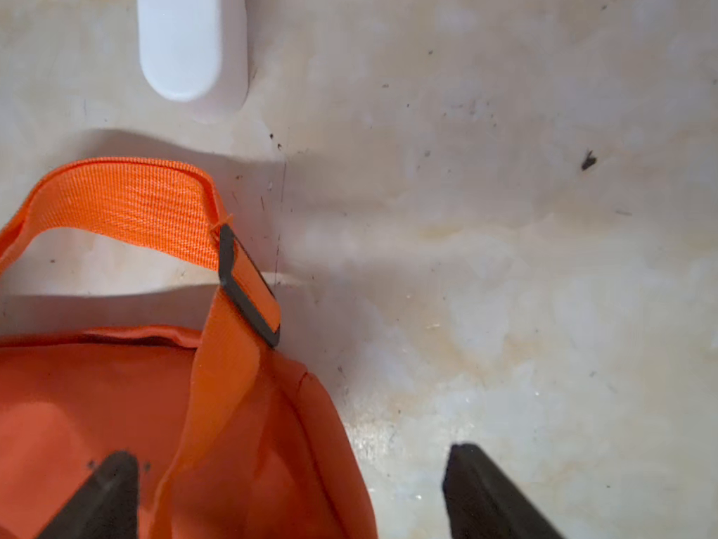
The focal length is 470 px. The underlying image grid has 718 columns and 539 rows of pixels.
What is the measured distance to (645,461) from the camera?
23.3 centimetres

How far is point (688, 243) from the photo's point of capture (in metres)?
0.224

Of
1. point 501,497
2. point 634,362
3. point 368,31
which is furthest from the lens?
point 634,362

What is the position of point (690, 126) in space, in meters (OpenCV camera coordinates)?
(0.137, -0.058, 0.218)

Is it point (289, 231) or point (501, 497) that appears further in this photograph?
point (289, 231)

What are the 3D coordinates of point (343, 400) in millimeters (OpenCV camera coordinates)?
(-9, 55, 224)

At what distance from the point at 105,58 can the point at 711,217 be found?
0.904 ft

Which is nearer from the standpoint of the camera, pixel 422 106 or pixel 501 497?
pixel 501 497

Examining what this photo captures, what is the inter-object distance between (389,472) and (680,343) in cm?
13.5

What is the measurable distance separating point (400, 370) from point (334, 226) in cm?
6.7

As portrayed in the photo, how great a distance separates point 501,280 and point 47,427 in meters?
0.195

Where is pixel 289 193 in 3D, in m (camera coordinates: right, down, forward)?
(-0.033, -0.033, 0.212)

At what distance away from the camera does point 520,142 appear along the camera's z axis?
21.5cm

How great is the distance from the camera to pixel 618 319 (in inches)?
8.91

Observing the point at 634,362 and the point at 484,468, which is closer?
the point at 484,468

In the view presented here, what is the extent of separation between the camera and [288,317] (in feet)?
0.719

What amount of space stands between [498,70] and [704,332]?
0.135 m

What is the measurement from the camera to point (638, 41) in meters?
0.213

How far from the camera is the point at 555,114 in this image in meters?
0.215

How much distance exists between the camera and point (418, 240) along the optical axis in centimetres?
21.8

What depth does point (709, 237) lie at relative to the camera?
224 millimetres

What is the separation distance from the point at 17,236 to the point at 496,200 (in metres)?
0.201

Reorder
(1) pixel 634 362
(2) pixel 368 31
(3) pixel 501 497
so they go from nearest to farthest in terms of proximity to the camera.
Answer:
(3) pixel 501 497, (2) pixel 368 31, (1) pixel 634 362
